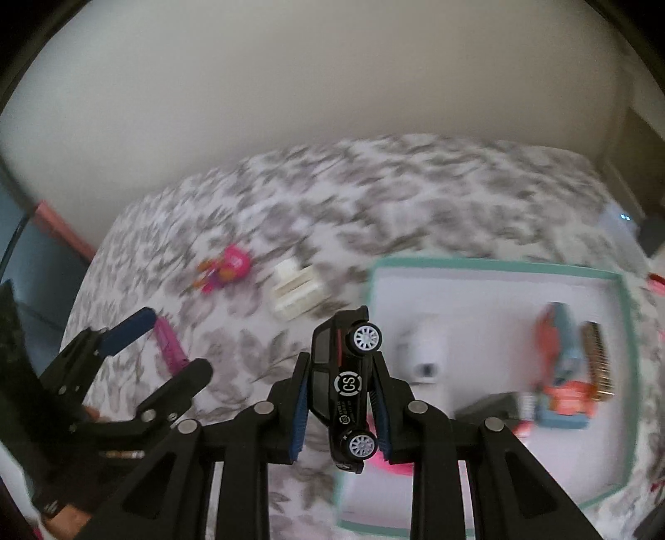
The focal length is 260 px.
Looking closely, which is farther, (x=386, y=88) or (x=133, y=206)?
(x=133, y=206)

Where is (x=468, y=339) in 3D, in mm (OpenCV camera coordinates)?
(114, 41, 199)

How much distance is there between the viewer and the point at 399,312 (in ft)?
0.75

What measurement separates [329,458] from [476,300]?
0.630 ft

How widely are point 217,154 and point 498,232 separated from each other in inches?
22.52

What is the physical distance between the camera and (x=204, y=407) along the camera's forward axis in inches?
9.08

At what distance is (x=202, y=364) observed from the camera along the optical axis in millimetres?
111

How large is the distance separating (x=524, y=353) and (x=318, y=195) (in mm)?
310

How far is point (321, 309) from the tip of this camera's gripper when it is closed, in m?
0.13

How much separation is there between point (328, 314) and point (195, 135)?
0.53 metres

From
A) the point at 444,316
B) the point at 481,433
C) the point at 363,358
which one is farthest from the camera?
the point at 444,316

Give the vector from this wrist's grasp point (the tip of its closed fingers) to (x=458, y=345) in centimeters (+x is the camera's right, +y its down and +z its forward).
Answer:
(10.3, 0.9, 7.1)

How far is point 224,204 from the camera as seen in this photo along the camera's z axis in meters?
0.39

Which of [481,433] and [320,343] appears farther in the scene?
[320,343]

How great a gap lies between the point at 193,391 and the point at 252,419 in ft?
0.18

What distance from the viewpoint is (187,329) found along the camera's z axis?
285mm

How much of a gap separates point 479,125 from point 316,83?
0.977ft

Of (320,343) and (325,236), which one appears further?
(325,236)

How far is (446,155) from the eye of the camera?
31.7cm

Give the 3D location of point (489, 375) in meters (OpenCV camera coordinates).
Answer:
(0.128, 0.070, 0.180)

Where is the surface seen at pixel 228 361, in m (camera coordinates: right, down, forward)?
(-0.116, 0.074, 0.250)

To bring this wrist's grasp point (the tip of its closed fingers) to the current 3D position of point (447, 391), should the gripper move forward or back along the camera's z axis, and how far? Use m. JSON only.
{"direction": "forward", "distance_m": 0.056}

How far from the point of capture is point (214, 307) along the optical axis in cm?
28.9

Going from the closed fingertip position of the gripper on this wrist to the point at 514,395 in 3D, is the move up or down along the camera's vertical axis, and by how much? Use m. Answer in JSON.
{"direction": "down", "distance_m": 0.030}

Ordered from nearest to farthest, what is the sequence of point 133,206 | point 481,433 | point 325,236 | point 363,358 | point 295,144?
point 481,433 → point 363,358 → point 325,236 → point 295,144 → point 133,206

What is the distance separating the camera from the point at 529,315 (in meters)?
0.19

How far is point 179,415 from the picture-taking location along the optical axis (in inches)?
3.66
